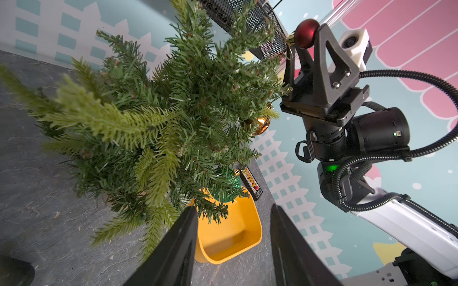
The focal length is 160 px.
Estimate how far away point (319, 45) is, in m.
0.17
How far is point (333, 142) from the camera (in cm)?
24.6
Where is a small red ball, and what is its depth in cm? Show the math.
Location: (304, 33)
Edges: (295, 29), (314, 35)
Span in the image = √((314 - 295)² + (35 - 29)²) = 20 px
Physical span ≈ 2.1 cm
Distance = focal length · physical span / span in the image = 160 · 2.1 / 20 = 16.8 cm
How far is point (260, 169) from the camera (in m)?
0.88
